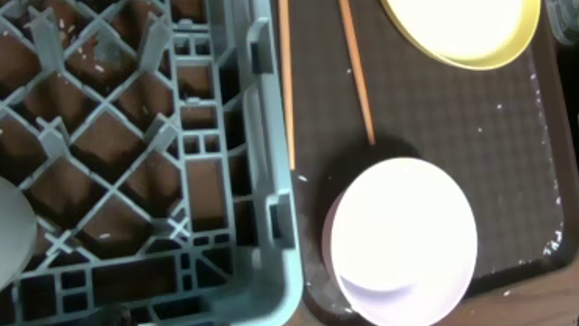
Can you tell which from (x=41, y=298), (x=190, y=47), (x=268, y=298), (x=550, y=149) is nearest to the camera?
(x=268, y=298)

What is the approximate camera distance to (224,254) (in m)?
0.343

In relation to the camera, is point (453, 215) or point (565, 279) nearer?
point (453, 215)

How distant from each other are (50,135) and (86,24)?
0.375ft

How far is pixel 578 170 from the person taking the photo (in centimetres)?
46.8

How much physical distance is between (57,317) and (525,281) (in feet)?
1.200

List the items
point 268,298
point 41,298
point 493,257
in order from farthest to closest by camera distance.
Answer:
point 493,257
point 41,298
point 268,298

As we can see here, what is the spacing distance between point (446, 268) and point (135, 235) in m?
0.222

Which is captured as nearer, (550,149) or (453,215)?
(453,215)

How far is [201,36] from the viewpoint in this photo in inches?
13.86

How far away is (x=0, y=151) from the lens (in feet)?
1.039

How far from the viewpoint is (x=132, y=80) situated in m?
0.336

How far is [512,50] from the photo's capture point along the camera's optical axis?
0.447 meters

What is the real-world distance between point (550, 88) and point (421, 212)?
0.208 meters

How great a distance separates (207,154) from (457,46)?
0.806ft

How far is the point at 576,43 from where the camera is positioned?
49.1 centimetres

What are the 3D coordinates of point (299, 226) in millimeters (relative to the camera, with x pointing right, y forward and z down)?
(9, 375, 46)

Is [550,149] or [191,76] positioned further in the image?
[550,149]

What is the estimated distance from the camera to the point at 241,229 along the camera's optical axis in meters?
0.344

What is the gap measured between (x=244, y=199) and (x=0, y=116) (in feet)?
0.484

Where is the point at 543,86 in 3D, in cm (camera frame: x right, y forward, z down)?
(25.0, 47.2, -7.5)

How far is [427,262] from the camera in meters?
0.390

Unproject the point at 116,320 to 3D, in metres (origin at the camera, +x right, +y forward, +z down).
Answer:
(-0.029, 0.092, 0.027)
